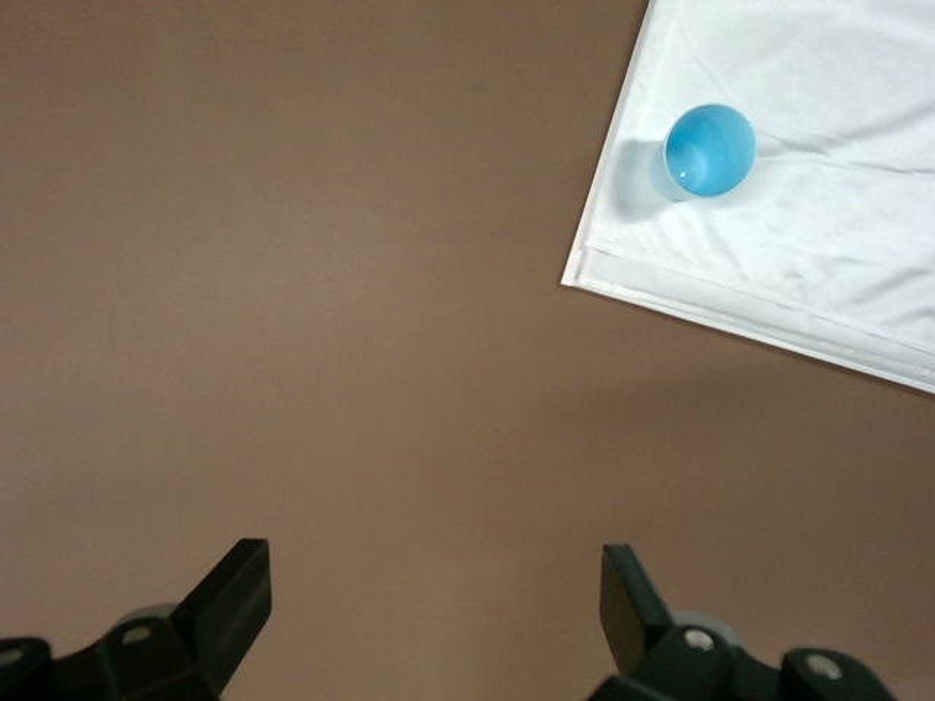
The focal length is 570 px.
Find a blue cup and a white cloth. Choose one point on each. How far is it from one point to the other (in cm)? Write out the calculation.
Blue cup: at (709, 146), depth ≈ 51.1 cm
White cloth: at (810, 262), depth ≈ 55.4 cm
Offset across the image ≈ 15.3 cm
Depth offset = 55.4 - 51.1 = 4.3 cm
Straight-line distance = √(offset across the image² + depth offset²) = √(15.3² + 4.3²) = 15.9 cm
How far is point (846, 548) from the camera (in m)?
0.592
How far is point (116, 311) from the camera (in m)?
0.597
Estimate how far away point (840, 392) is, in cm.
57.1
